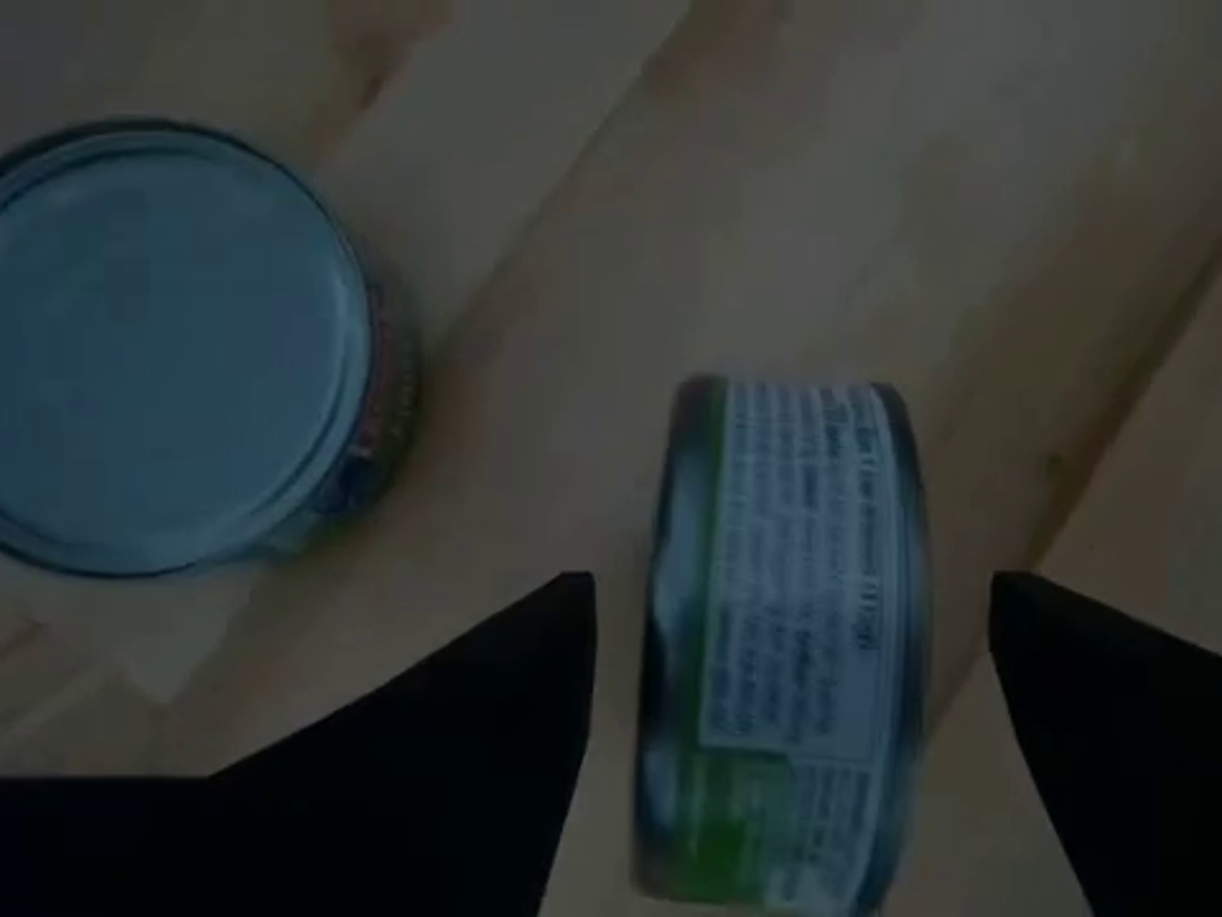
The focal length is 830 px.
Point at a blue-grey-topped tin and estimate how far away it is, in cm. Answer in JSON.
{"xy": [159, 347], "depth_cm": 14.5}
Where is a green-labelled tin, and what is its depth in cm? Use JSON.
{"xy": [785, 653], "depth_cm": 8.5}
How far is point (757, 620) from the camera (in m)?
0.085
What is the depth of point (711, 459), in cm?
9.2
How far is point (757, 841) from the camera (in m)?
0.086
